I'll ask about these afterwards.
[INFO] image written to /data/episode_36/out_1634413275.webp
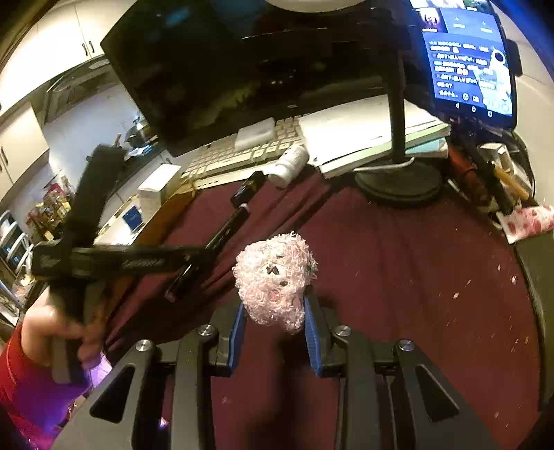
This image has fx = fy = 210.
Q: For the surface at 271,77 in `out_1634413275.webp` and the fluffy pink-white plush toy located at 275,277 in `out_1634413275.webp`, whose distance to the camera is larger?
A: surface at 271,77 in `out_1634413275.webp`
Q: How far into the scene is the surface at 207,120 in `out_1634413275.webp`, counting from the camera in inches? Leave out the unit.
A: 16.5
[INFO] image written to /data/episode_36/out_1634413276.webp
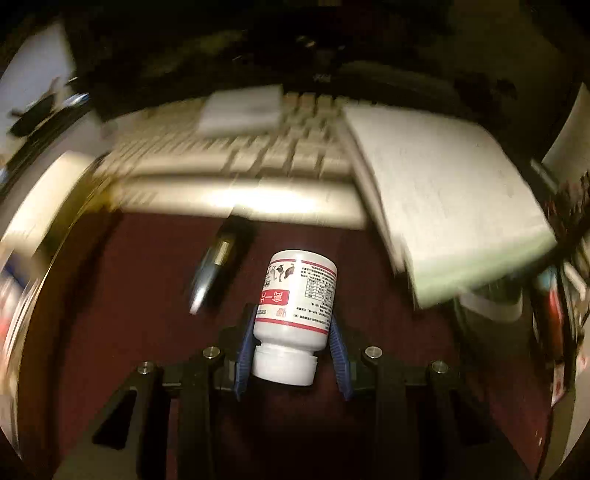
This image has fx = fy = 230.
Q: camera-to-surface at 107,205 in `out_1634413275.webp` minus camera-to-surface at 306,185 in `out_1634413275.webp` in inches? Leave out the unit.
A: 23.0
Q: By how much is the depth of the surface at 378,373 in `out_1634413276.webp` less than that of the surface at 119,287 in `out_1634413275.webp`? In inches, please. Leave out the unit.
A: 6.3
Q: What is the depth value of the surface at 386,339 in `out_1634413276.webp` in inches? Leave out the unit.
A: 4.6
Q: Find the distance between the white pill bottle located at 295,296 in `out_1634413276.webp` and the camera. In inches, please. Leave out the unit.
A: 3.8
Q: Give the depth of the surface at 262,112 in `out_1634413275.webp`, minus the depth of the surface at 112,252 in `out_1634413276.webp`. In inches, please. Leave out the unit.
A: 9.3
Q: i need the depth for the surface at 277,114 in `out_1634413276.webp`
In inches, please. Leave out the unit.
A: 7.2
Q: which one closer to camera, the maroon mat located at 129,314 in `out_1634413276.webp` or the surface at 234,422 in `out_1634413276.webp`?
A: surface at 234,422 in `out_1634413276.webp`
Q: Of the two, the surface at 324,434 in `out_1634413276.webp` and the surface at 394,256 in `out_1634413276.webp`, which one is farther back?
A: surface at 394,256 in `out_1634413276.webp`
